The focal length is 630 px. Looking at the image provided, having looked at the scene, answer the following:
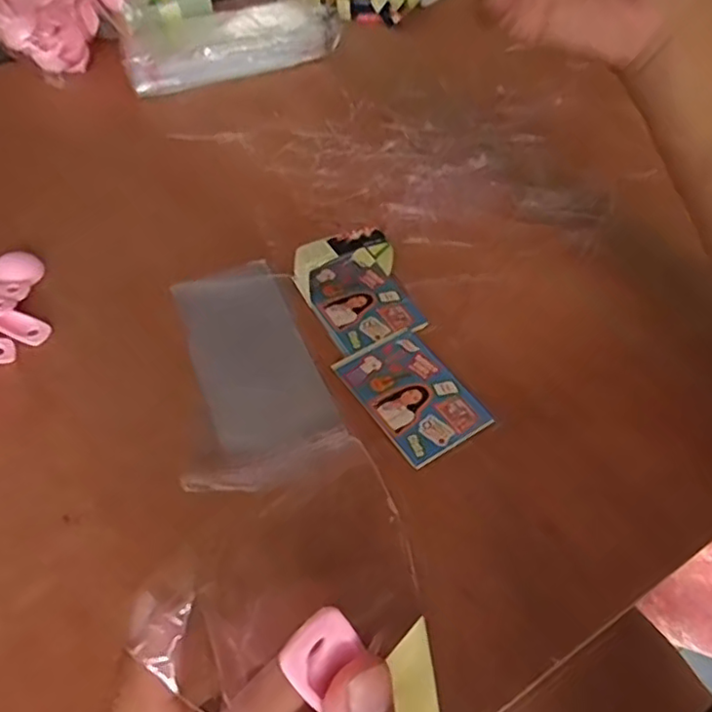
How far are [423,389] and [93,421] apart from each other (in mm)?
207

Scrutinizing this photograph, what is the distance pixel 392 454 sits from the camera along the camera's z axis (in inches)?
14.55

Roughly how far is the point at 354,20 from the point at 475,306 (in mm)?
484

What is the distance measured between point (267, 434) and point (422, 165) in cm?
30.1

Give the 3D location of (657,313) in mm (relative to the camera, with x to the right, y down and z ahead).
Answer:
(209, -29, 429)

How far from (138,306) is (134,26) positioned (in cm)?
37.6

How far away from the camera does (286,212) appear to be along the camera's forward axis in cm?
53.5

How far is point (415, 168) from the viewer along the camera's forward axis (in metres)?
0.567

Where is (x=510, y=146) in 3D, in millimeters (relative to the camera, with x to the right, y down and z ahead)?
(140, -185, 581)

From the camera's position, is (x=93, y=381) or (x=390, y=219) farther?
(x=390, y=219)

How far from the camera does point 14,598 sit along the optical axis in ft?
1.081

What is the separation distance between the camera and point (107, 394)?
1.376ft

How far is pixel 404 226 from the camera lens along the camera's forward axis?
20.33 inches

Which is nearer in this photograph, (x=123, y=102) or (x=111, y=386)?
(x=111, y=386)

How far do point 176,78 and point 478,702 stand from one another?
2.074 feet

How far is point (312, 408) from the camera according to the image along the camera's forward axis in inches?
15.64

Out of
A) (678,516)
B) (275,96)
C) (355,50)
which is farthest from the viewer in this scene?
(355,50)

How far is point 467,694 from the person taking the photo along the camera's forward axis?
0.278 metres

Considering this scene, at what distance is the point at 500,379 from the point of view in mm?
410

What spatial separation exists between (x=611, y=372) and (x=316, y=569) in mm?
230

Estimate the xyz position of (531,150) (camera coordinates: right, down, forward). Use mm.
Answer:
(157, -180, 574)

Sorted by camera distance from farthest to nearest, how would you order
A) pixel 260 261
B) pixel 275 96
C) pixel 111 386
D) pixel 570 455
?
pixel 275 96 → pixel 260 261 → pixel 111 386 → pixel 570 455

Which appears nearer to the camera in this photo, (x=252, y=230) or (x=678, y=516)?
(x=678, y=516)
